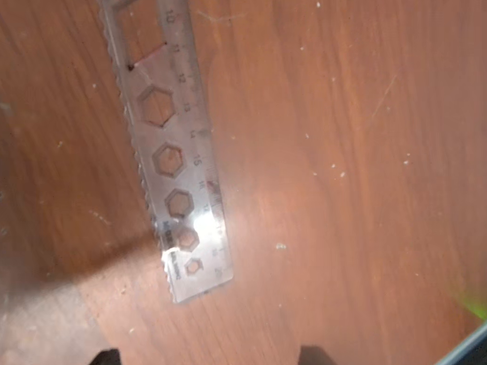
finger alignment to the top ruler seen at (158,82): Left 20 mm, up 66 mm.
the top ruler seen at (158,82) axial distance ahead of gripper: 57 mm.
